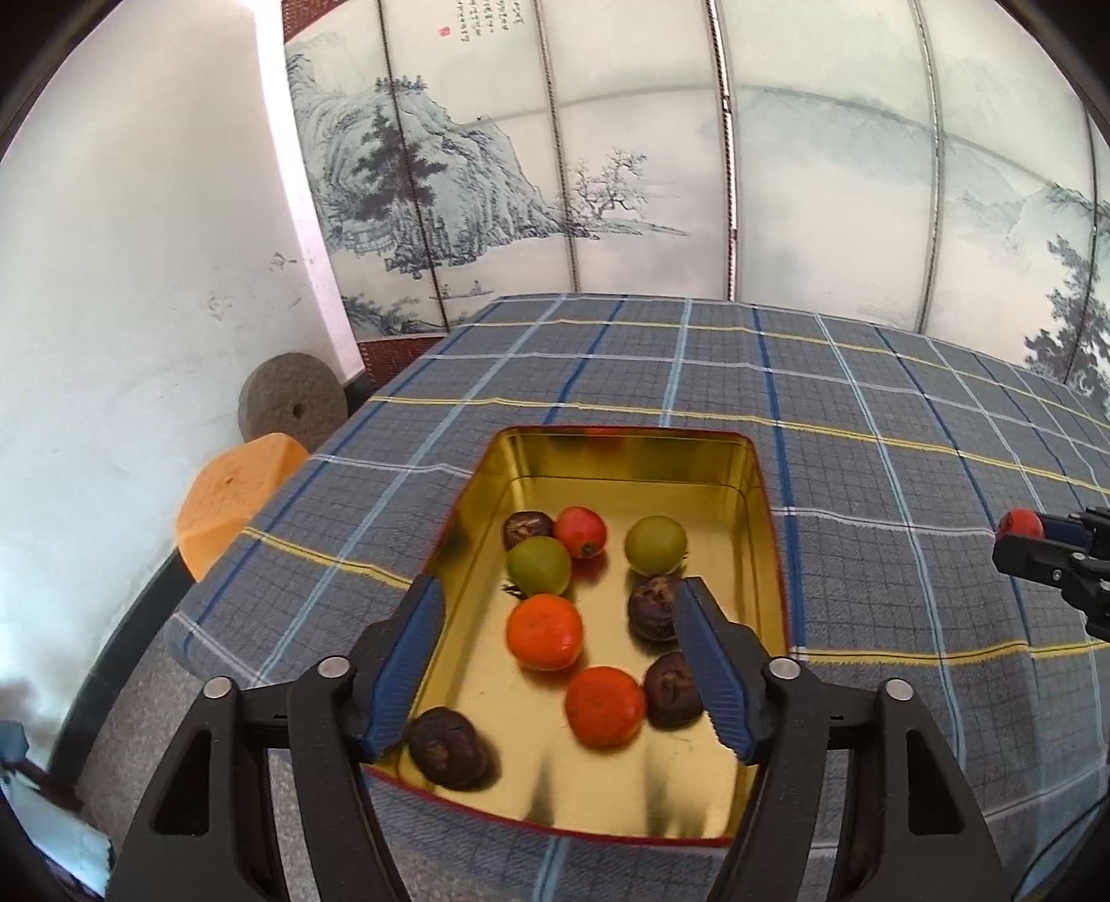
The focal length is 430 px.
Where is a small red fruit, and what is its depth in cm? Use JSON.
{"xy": [581, 531], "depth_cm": 24.9}
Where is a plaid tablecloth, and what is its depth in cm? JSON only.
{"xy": [868, 431], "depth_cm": 32.3}
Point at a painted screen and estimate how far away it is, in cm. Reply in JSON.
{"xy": [625, 174], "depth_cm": 85.5}
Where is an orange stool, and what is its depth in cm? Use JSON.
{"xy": [233, 493], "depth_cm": 64.9}
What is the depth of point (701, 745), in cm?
16.5
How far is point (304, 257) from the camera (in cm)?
134.6
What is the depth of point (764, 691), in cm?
6.8
